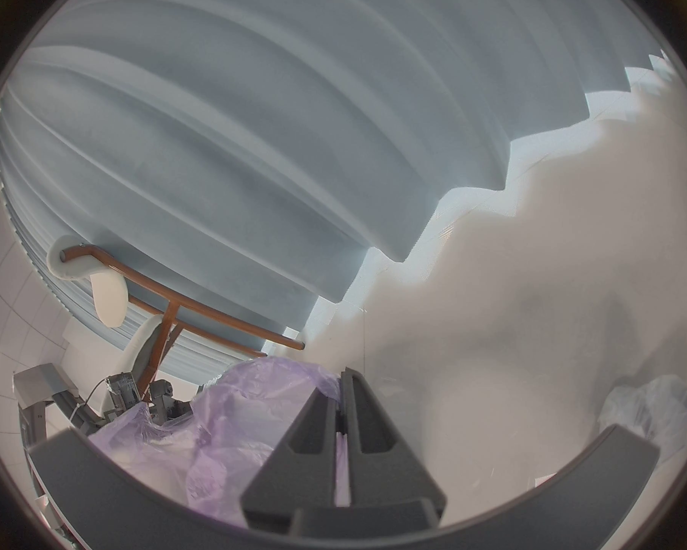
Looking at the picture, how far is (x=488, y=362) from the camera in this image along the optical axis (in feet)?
0.563

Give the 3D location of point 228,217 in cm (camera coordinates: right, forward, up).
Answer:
(-21.9, 33.3, 11.0)

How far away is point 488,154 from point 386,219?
198 mm

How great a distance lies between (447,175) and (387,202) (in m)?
0.124

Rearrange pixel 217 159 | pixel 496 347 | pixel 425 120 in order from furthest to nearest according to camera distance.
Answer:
1. pixel 217 159
2. pixel 425 120
3. pixel 496 347

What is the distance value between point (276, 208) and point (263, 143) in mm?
154

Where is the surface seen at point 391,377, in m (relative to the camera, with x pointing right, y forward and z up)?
(0.076, 0.280, -0.161)

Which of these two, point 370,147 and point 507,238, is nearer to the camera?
point 507,238

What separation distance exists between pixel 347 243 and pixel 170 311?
19.39 inches

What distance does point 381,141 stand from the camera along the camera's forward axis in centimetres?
27.4

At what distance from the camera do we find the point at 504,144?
212mm

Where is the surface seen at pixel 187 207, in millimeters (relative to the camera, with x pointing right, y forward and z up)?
(-297, 300, 129)

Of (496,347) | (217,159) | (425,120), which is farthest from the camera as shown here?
(217,159)

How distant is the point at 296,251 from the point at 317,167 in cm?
18.8

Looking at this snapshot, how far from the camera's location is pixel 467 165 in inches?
10.24

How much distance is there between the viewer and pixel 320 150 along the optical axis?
0.248 metres

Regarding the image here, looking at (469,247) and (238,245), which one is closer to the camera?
(469,247)

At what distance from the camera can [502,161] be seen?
22.9cm

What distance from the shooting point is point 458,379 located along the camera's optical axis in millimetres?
194

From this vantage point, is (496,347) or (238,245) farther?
(238,245)

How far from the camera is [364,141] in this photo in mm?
264

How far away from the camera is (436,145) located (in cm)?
25.6

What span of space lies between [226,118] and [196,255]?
345mm
